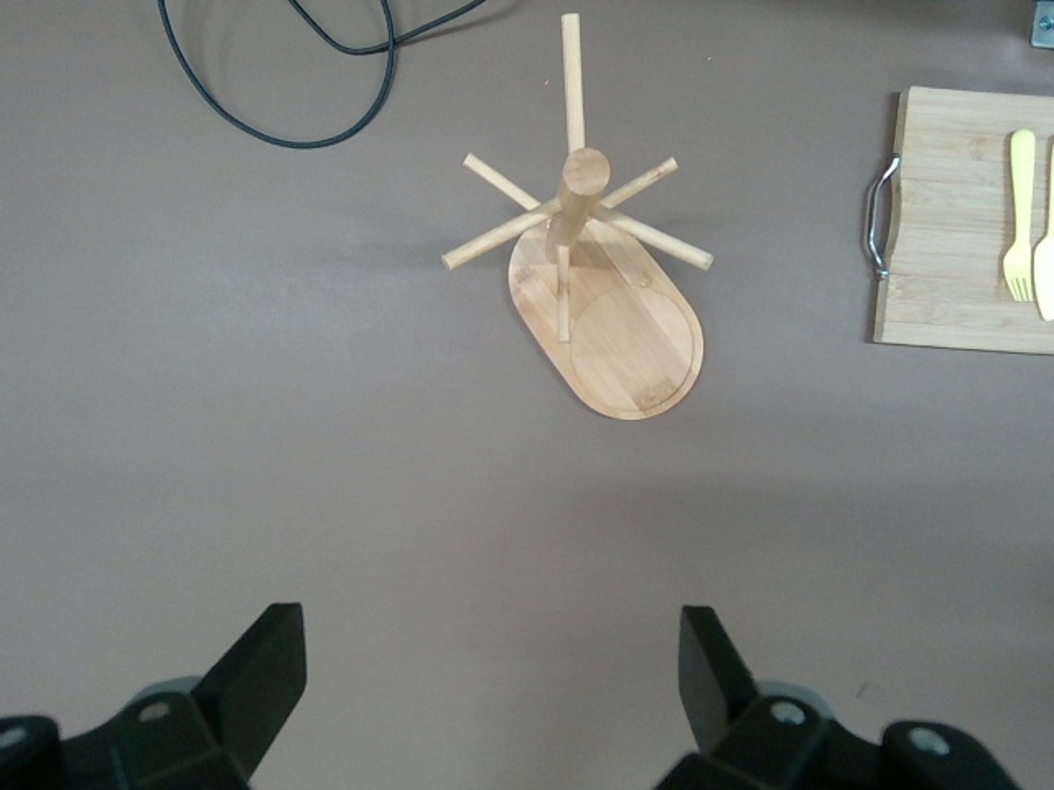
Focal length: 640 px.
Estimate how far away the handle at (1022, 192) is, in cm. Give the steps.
Physical size ≈ 10.1 cm
Edge pixels: (1022, 129), (1022, 239)
Size in the image = 239 - 129 = 110 px
Depth = focal length · physical size / size in the image = 640 · 10.1 / 110 = 58.8 cm
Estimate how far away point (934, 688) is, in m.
0.660
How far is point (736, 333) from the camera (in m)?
0.622
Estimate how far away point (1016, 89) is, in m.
0.607
